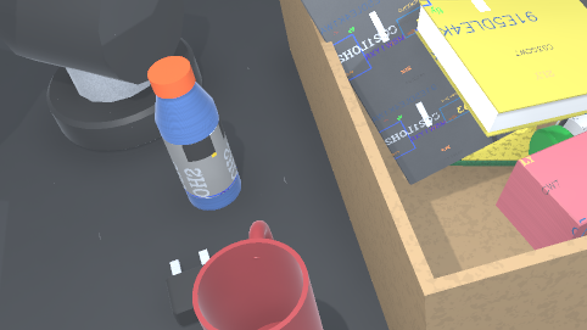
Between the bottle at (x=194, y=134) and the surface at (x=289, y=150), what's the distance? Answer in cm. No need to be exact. 11
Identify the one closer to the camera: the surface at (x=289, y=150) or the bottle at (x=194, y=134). bottle at (x=194, y=134)
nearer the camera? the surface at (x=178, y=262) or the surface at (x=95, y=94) surface at (x=178, y=262)
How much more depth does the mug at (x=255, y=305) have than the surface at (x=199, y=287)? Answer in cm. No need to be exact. 6
